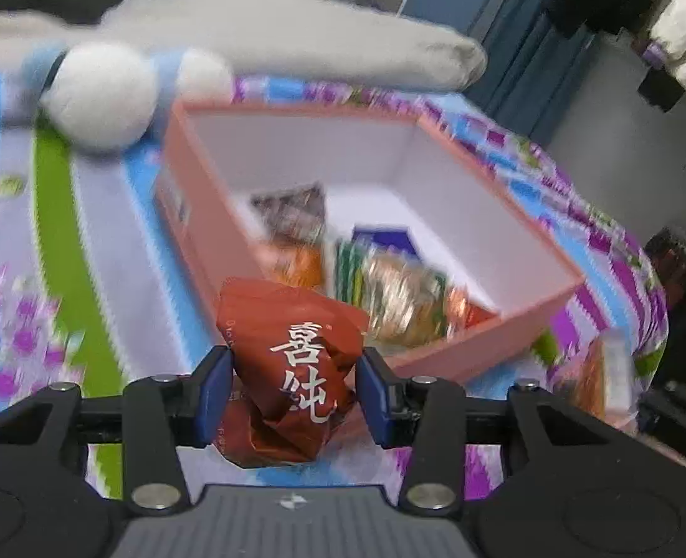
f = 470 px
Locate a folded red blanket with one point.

not found

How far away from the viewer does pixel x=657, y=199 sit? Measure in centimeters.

193.6

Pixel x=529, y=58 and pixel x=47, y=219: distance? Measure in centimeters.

253.0

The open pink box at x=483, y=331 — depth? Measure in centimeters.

33.1

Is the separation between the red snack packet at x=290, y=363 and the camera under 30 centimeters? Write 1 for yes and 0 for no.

1

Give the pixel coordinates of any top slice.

top slice not visible

